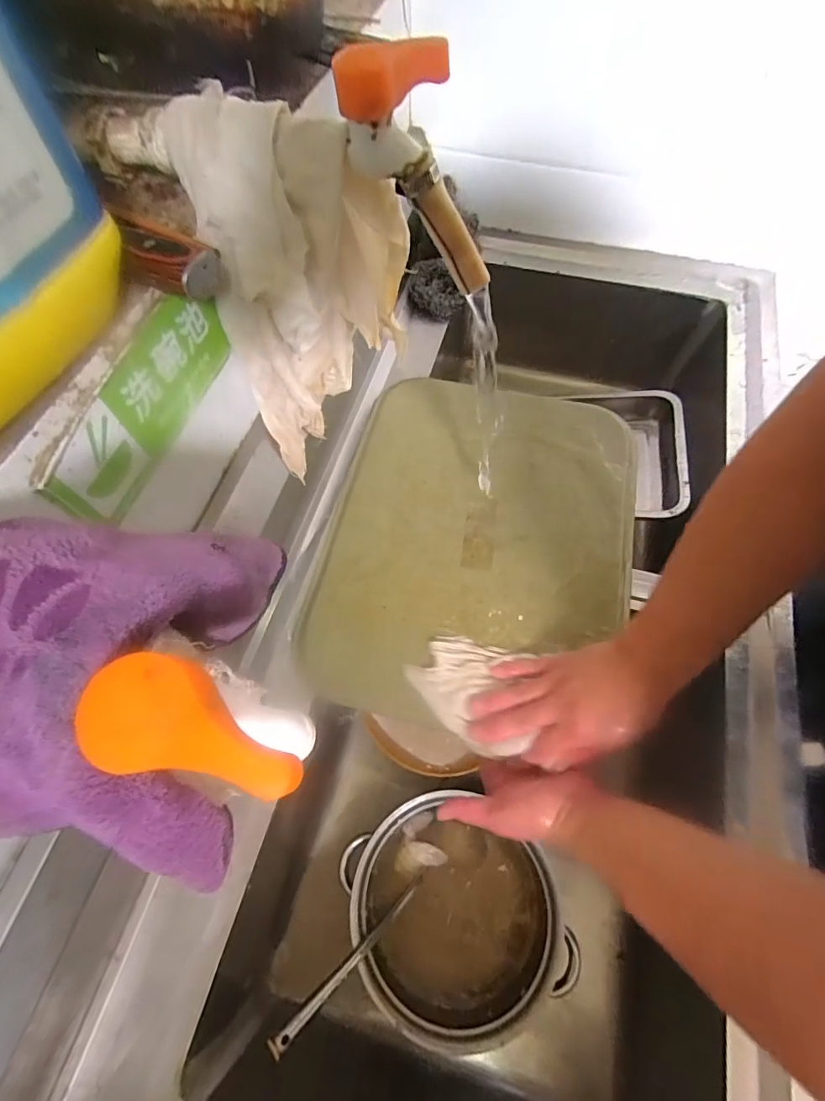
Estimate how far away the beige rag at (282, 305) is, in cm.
38.7
